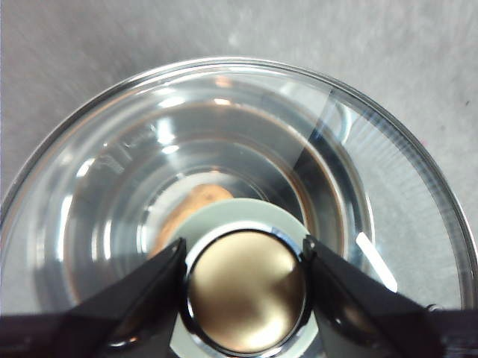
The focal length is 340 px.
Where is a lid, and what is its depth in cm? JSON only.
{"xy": [400, 230], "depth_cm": 40.7}
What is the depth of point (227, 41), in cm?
43.0
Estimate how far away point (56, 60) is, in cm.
40.3
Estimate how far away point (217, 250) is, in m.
0.110
